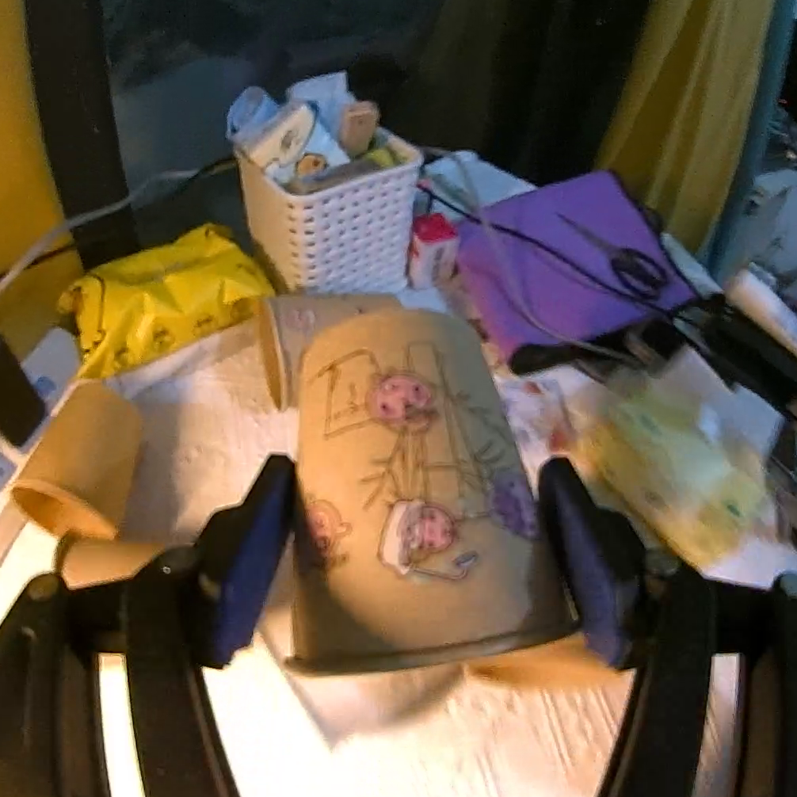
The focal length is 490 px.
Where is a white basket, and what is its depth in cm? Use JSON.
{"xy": [341, 238], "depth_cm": 30.0}
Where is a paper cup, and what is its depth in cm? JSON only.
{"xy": [425, 560], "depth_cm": 8.1}
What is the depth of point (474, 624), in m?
0.075
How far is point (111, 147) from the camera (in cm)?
26.9
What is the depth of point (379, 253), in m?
0.333
